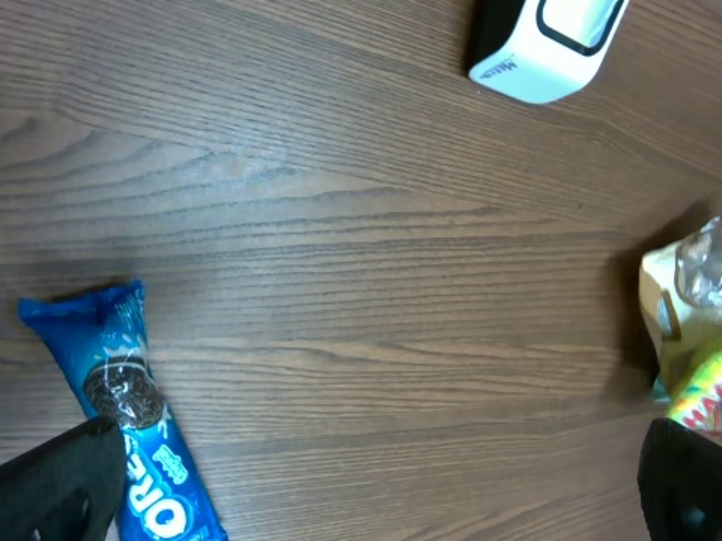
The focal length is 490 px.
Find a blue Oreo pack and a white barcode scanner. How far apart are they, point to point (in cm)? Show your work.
Blue Oreo pack: pixel (91, 328), depth ≈ 25.9 cm
White barcode scanner: pixel (542, 38), depth ≈ 34.1 cm
Difference in the image plane ≈ 33.2 cm
Depth difference = 34.1 − 25.9 = 8.2 cm
Total distance = √(difference in the image plane² + depth difference²) = √(33.2² + 8.2²) = 34.2 cm
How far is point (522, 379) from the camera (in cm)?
46.0
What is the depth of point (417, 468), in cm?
41.3
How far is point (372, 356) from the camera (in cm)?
37.9
